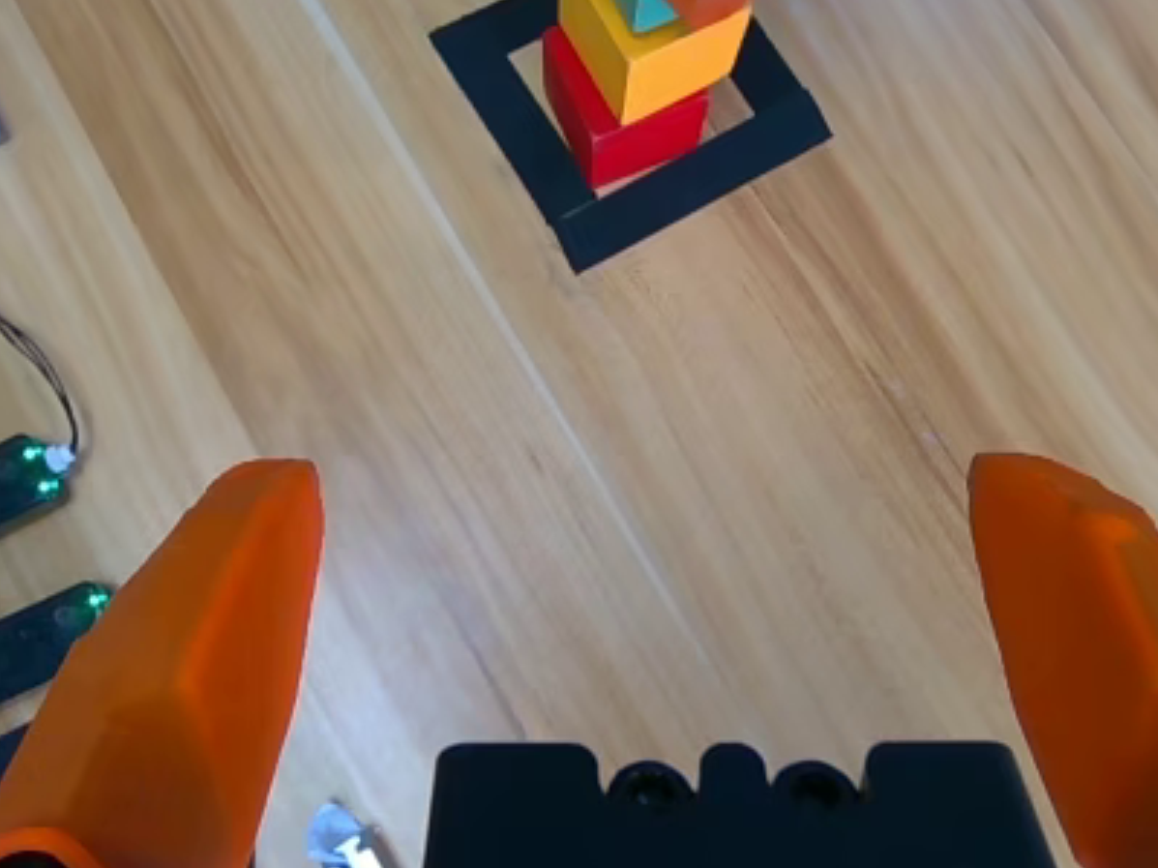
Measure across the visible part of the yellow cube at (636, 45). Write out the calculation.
True span ≈ 5.1 cm
Edges: (562, 18), (722, 78)
Apparent span = √((722 - 562)² + (78 - 18)²) = 171 px
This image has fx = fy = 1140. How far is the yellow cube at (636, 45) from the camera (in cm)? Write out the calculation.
Depth = focal length × true span / apparent span = 1140 × 5.1 / 171 = 34.0 cm
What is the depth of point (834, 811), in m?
0.08
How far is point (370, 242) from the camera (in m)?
0.38
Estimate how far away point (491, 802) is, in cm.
7.8
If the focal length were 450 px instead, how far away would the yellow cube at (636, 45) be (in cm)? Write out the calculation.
Depth = focal length × true span / apparent span = 450 × 5.1 / 171 = 13.4 cm
